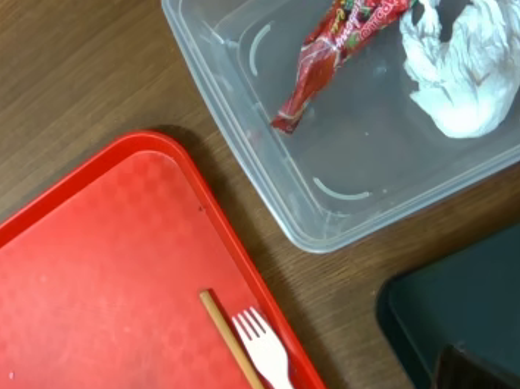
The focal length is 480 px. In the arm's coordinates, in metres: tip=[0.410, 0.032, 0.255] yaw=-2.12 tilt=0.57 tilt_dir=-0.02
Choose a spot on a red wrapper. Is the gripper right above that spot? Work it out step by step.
Red wrapper: pixel (373, 0)
Where the gripper would land: (318, 257)
Error right in the image ≈ 0.041 m
Error up in the image ≈ 0.176 m
Image right, in the arm's axes = (cos(yaw), sin(yaw)) = (cos(-2.12), sin(-2.12)) = (-0.522, -0.853)
Image up, in the arm's axes = (-sin(yaw), cos(yaw)) = (0.853, -0.522)
Move = error right × image right + error up × image up = 0.041 × (-0.522, -0.853) + 0.176 × (0.853, -0.522) = (0.129, -0.127) m
New position = tip + move = (0.410, 0.032) + (0.129, -0.127) = (0.539, -0.095) m
Length of the move = √(0.129² + (-0.127)²) = 0.181 m
Lined up (within 0.02 m)? 0.181 ≥ 0.02, so no
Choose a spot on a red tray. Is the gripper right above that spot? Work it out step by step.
Red tray: pixel (112, 379)
Where the gripper would land: (318, 257)
Error right in the image ≈ -0.169 m
Error up in the image ≈ -0.107 m
Image right, in the arm's axes = (cos(yaw), sin(yaw)) = (cos(-2.12), sin(-2.12)) = (-0.522, -0.853)
Image up, in the arm's axes = (-sin(yaw), cos(yaw)) = (0.853, -0.522)
Move = error right × image right + error up × image up = -0.169 × (-0.522, -0.853) + (-0.107) × (0.853, -0.522) = (-0.003, 0.200) m
New position = tip + move = (0.410, 0.032) + (-0.003, 0.200) = (0.407, 0.232) m
Length of the move = √((-0.003)² + 0.200²) = 0.200 m
Lined up (within 0.02 m)? 0.200 ≥ 0.02, so no
